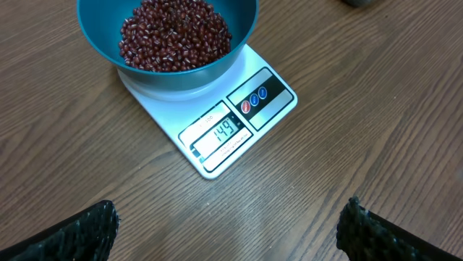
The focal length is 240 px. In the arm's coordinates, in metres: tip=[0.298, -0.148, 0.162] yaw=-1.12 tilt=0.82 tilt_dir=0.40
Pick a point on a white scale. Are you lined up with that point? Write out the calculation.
White scale: pixel (215, 117)
Where the gripper would land if lowered vertically: (222, 218)
Offset right in the picture ~ -0.010 m
Offset up in the picture ~ 0.109 m
Picture right, in the arm's axes = (cos(yaw), sin(yaw)) = (cos(-1.12), sin(-1.12)) = (0.436, -0.900)
Picture up, in the arm's axes = (-sin(yaw), cos(yaw)) = (0.900, 0.436)
Move = offset right * picture right + offset up * picture up = -0.010 * (0.436, -0.900) + 0.109 * (0.900, 0.436) = (0.094, 0.057) m
New position = tip + move = (0.298, -0.148) + (0.094, 0.057) = (0.392, -0.091) m
Length of the move = sqrt(0.094**2 + 0.057**2) = 0.110 m
Lined up (within 0.02 m)? 0.110 >= 0.02, so no
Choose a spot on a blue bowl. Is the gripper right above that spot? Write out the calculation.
Blue bowl: pixel (102, 14)
Where the gripper would land if lowered vertically: (222, 218)
Offset right in the picture ~ -0.130 m
Offset up in the picture ~ 0.195 m
Picture right, in the arm's axes = (cos(yaw), sin(yaw)) = (cos(-1.12), sin(-1.12)) = (0.436, -0.900)
Picture up, in the arm's axes = (-sin(yaw), cos(yaw)) = (0.900, 0.436)
Move = offset right * picture right + offset up * picture up = -0.130 * (0.436, -0.900) + 0.195 * (0.900, 0.436) = (0.119, 0.202) m
New position = tip + move = (0.298, -0.148) + (0.119, 0.202) = (0.417, 0.054) m
Length of the move = sqrt(0.119**2 + 0.202**2) = 0.234 m
Lined up (within 0.02 m)? 0.234 >= 0.02, so no
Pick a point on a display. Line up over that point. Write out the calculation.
Display: pixel (224, 130)
Where the gripper would land if lowered vertically: (222, 218)
Offset right in the picture ~ 0.000 m
Offset up in the picture ~ 0.094 m
Picture right, in the arm's axes = (cos(yaw), sin(yaw)) = (cos(-1.12), sin(-1.12)) = (0.436, -0.900)
Picture up, in the arm's axes = (-sin(yaw), cos(yaw)) = (0.900, 0.436)
Move = offset right * picture right + offset up * picture up = 0.000 * (0.436, -0.900) + 0.094 * (0.900, 0.436) = (0.085, 0.041) m
New position = tip + move = (0.298, -0.148) + (0.085, 0.041) = (0.383, -0.107) m
Length of the move = sqrt(0.085**2 + 0.041**2) = 0.094 m
Already lined up (within 0.02 m)? 0.094 >= 0.02, so no
